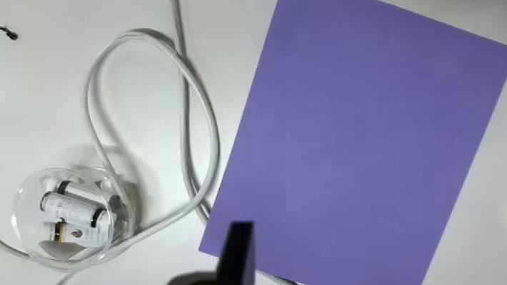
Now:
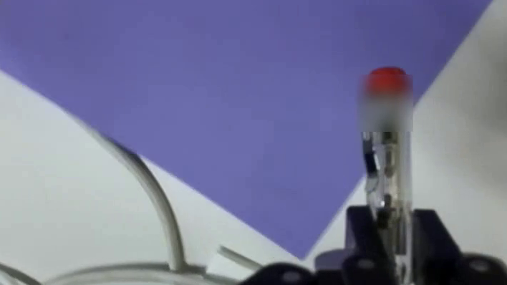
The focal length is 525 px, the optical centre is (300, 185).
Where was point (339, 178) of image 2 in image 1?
[416, 266]
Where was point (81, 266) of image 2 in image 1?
out of view
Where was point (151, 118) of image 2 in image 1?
[300, 259]
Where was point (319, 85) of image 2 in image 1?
[392, 218]
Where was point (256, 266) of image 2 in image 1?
out of view
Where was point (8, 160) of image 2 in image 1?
out of view
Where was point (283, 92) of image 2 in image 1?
[373, 227]
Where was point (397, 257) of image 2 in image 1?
moved
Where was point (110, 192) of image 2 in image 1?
out of view
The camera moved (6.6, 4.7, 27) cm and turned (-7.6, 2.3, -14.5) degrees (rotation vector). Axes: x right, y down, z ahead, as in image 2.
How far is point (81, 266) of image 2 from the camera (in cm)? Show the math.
Match in image 1: out of view, so can't triangulate
Estimated depth: about 40.9 cm
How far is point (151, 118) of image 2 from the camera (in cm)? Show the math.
Match in image 1: (300, 259)
Lens distortion: small
Without the rotation = (300, 259) rotated by (7.6, -2.3, 14.5) degrees = (270, 185)
Disparity in x = 270 - 151 = 119 px
Pixels from centre = 270 - 300 = -30 px
Depth = (focal length * move right - pixels from centre * move ahead) / disparity = (525 * 6.6 - (-30) * 27) / 119 = (3465 - (-810)) / 119 = 4275 / 119 = 35.9 cm
